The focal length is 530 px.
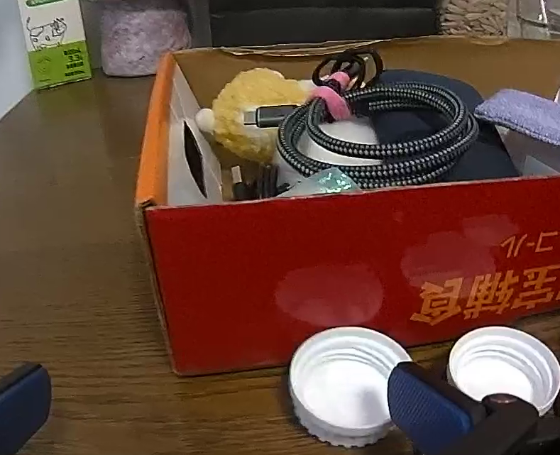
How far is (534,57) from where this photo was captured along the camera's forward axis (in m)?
0.38

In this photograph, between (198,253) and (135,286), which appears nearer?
(198,253)

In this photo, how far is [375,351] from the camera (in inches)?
7.01

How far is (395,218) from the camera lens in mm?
160

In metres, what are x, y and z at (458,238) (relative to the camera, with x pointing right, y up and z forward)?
(0.059, -0.003, 0.168)

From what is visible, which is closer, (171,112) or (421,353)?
(421,353)

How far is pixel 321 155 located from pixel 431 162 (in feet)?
0.15

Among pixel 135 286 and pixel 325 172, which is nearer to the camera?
pixel 325 172

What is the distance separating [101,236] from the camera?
282mm

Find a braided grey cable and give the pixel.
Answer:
[381, 131]

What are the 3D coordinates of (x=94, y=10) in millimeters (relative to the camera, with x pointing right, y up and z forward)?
(-219, 265, 575)

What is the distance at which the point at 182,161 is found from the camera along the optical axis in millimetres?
223

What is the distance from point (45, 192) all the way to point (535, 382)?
31.1 cm

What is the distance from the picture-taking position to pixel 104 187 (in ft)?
1.10

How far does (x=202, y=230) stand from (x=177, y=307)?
0.101 feet

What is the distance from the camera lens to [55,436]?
0.17m

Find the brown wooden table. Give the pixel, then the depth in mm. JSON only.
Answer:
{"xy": [26, 259], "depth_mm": 265}

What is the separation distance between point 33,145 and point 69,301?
9.32 inches

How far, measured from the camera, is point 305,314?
0.18 meters
